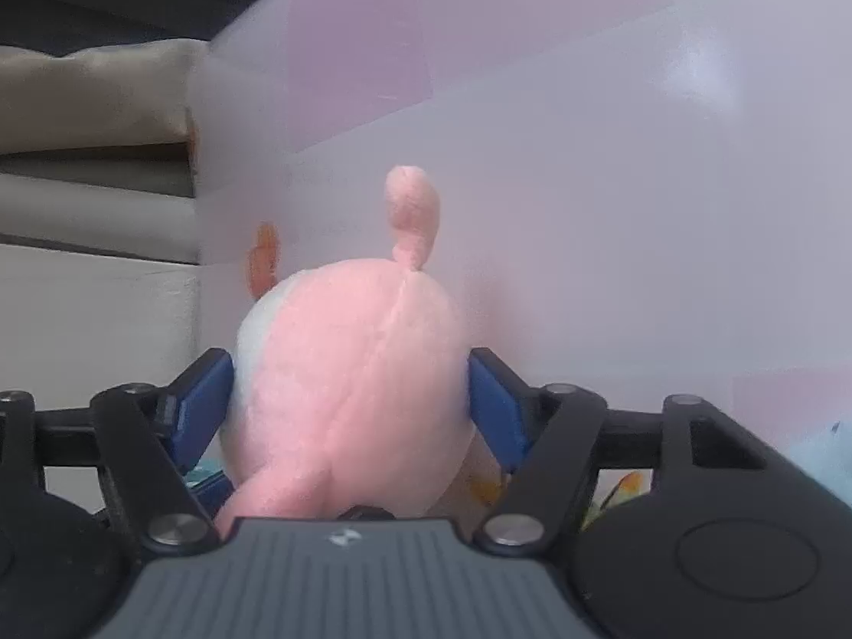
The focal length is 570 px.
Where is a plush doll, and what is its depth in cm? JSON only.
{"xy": [351, 355], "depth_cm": 12.5}
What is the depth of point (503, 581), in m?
0.050
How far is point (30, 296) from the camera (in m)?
0.346
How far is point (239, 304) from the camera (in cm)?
39.4
